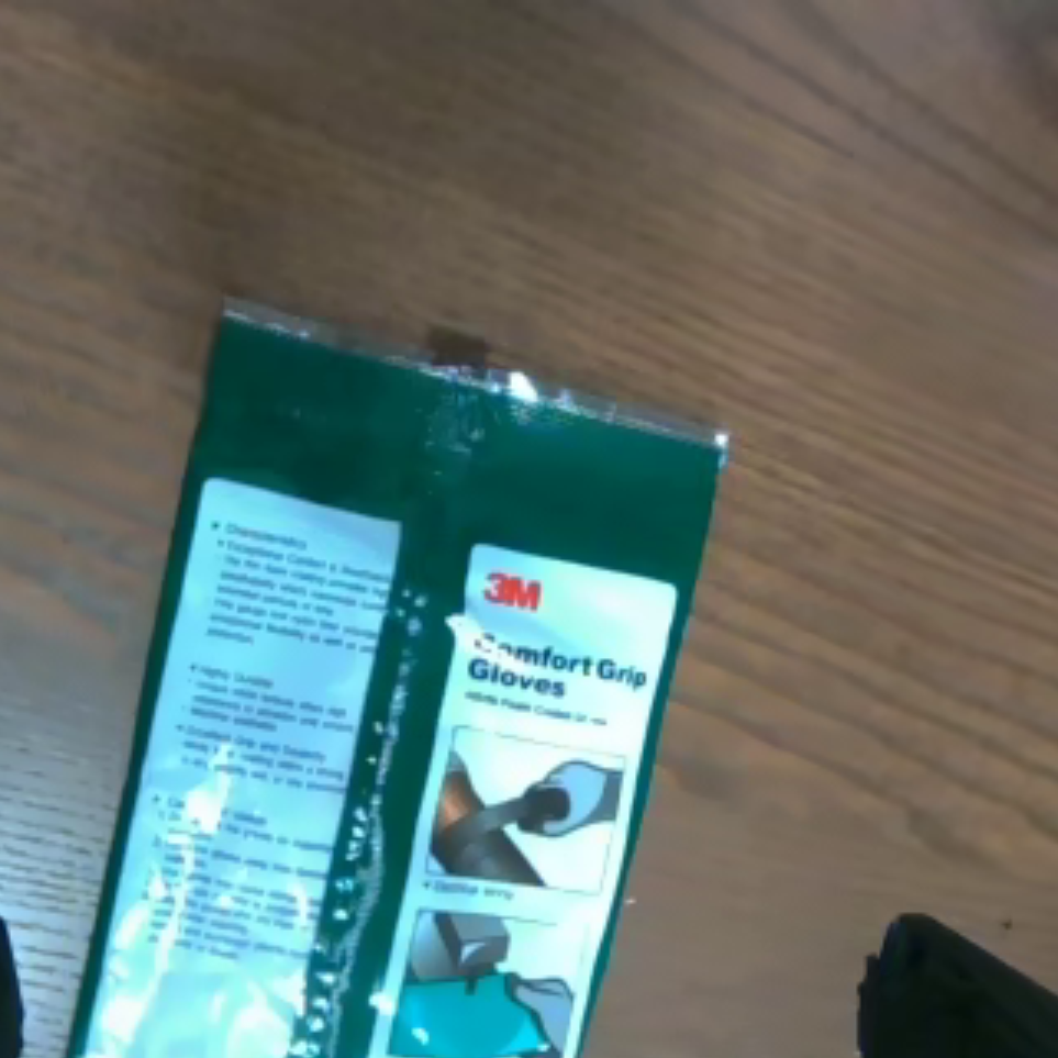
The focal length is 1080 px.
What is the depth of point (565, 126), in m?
0.289
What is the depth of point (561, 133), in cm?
28.9
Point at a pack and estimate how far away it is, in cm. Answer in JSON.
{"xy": [403, 660], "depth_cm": 27.4}
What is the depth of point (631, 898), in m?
0.311
